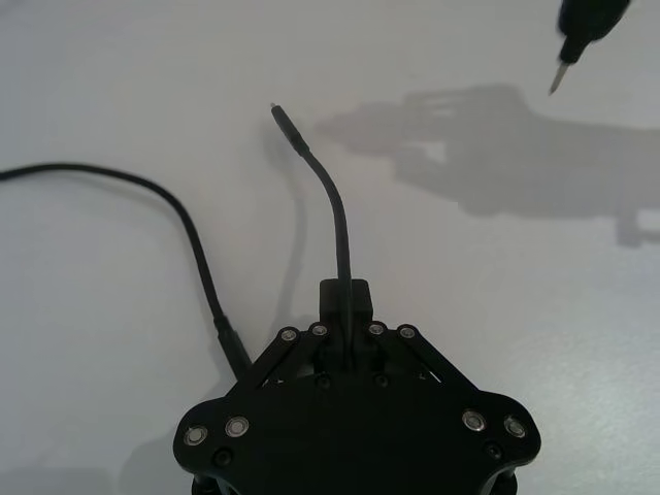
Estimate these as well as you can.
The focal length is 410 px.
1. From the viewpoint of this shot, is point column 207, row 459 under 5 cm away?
No.
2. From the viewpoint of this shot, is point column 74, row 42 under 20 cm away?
No.
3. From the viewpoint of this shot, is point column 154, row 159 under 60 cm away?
Yes.
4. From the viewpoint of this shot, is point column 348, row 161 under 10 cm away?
No.
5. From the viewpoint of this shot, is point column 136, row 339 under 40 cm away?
Yes.
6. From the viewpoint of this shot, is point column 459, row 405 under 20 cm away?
Yes.
